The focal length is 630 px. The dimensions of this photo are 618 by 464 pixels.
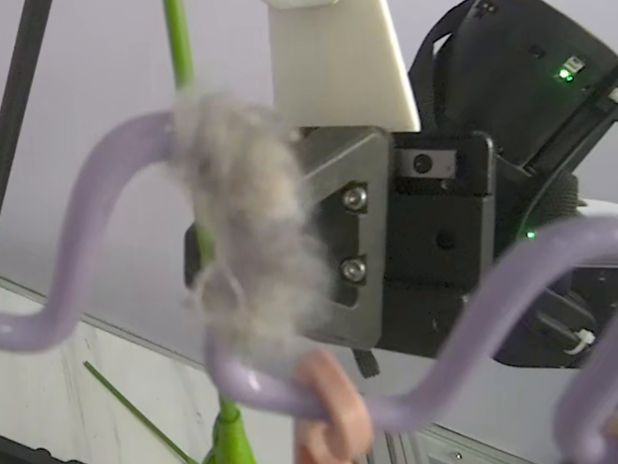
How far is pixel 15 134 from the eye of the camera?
0.375 m

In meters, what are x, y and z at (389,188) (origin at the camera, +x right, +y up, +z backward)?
(0.023, 0.014, -0.226)

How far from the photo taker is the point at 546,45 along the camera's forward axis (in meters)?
0.279

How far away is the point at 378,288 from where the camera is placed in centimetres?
22.1

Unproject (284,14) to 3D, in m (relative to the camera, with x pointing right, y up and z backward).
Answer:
(-0.010, 0.072, -0.226)

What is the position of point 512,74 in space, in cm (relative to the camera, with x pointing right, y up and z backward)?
(7.5, 5.9, -28.2)

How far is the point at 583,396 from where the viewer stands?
12.4 cm

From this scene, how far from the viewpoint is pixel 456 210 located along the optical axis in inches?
8.77

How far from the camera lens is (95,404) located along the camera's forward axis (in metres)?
0.620

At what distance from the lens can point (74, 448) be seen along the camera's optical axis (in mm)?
567

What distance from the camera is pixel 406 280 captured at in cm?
23.1

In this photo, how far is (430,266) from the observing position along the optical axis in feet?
0.747
